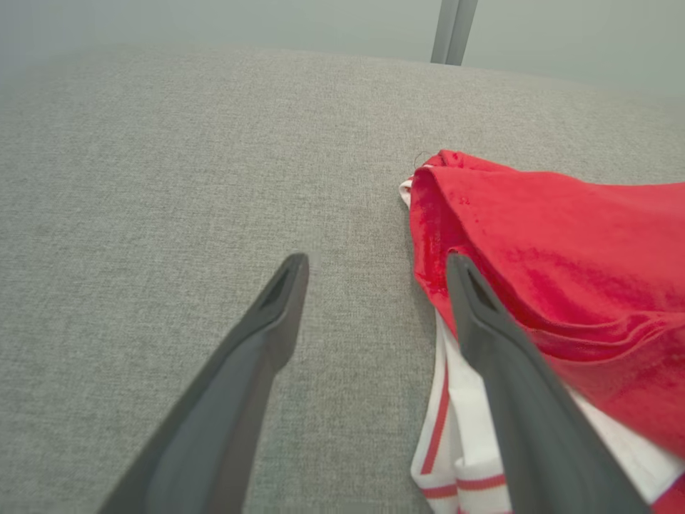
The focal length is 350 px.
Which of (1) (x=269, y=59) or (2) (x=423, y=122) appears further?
(1) (x=269, y=59)

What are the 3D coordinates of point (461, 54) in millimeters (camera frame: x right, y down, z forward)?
(247, -419, 681)

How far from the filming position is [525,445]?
0.059m

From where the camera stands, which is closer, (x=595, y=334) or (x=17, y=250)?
(x=595, y=334)

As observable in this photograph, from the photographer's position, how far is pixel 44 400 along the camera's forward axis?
0.138 metres

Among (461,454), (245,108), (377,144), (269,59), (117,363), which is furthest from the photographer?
(269,59)

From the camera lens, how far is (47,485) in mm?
124

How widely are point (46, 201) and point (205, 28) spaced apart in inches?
24.49

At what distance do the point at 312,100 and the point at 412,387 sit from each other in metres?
0.239

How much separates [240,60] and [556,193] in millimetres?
326

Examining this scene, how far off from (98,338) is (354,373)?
10.9 centimetres

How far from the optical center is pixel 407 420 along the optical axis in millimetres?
137

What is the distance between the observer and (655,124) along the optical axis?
296 millimetres

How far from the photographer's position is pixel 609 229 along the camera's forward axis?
16.1 centimetres

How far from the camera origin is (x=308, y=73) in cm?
33.0

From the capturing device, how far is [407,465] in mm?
130

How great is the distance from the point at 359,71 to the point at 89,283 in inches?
11.69

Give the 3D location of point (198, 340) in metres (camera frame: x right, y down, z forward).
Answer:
(-0.060, 0.035, 0.153)

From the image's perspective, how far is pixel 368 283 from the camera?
0.171 meters

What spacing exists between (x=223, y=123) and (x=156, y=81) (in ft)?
0.360

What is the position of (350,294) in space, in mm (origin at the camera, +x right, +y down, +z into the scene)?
(5, 17, 167)

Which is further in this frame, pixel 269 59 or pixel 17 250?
pixel 269 59

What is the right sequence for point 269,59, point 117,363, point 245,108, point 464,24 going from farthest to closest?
point 464,24 → point 269,59 → point 245,108 → point 117,363
